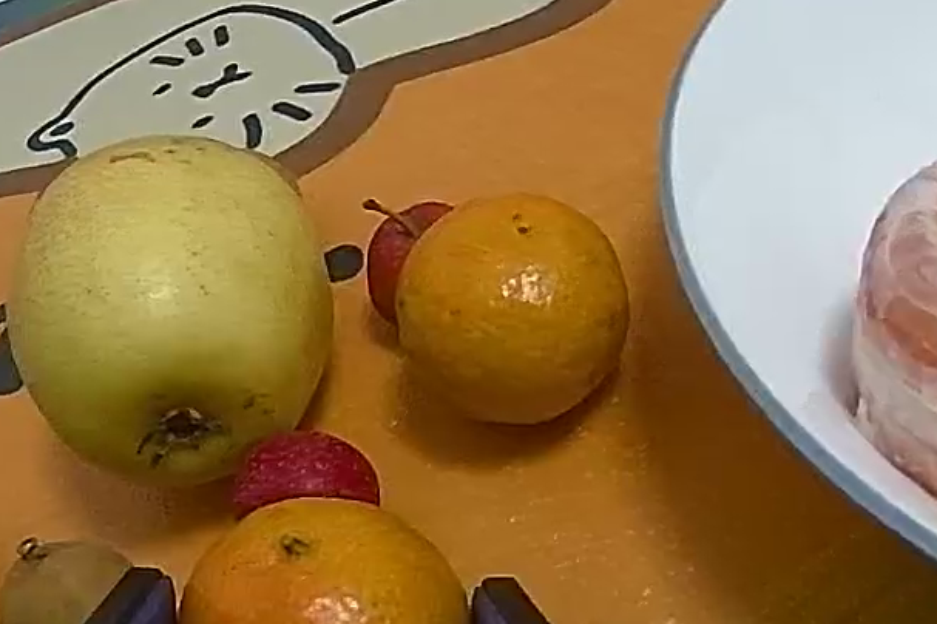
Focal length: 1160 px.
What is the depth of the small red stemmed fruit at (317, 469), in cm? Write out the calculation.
Physical size ≈ 2.2 cm
Edge pixels: (235, 477), (371, 464)
Size in pixels = √((371 − 235)² + (477 − 464)²) = 137 px
Distance = focal length × physical size ÷ size in pixels = 1160 × 2.2 ÷ 137 = 18.6 cm
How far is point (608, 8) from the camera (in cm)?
29.5
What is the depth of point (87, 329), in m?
0.189
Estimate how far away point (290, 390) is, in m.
0.196
